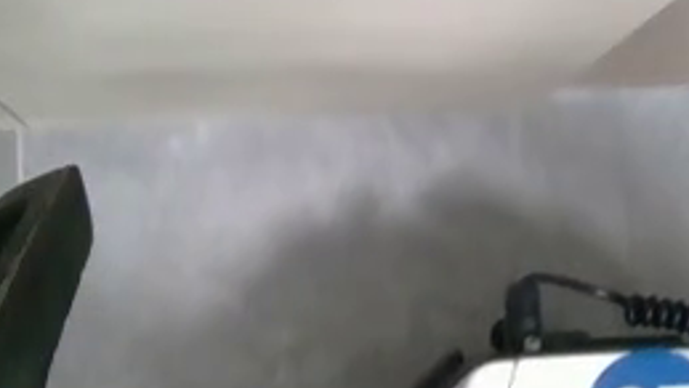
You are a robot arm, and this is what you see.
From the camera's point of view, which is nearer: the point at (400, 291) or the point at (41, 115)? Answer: the point at (41, 115)
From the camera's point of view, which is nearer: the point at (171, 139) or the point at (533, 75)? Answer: the point at (533, 75)
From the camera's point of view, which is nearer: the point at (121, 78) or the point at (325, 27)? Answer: the point at (325, 27)
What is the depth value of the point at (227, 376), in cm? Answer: 74.9cm
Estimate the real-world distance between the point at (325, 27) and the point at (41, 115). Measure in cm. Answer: 27.4cm
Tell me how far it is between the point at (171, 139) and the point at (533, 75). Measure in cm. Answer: 33.8cm
